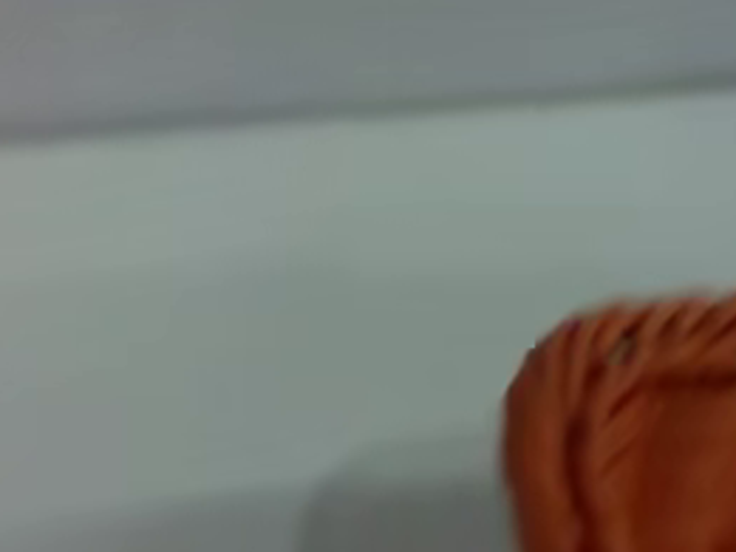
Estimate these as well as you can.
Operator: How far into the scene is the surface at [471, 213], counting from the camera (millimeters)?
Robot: 428 millimeters
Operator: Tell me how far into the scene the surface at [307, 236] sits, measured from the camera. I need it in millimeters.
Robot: 413 millimeters
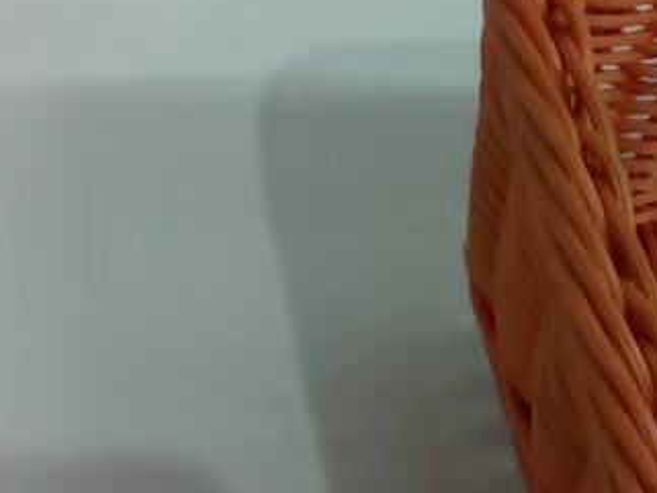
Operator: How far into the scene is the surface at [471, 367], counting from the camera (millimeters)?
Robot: 273 millimeters
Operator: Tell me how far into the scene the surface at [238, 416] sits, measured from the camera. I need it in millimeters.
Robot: 254 millimeters
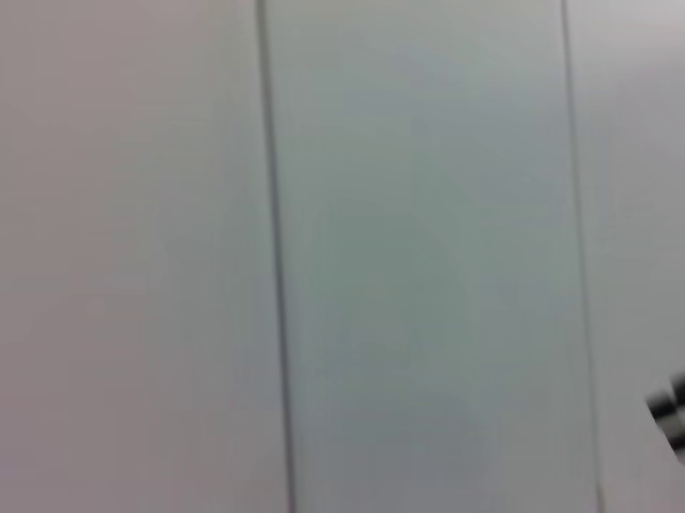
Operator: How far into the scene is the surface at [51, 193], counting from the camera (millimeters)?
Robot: 314 millimeters
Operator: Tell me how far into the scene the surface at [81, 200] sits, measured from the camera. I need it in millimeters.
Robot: 324 millimeters
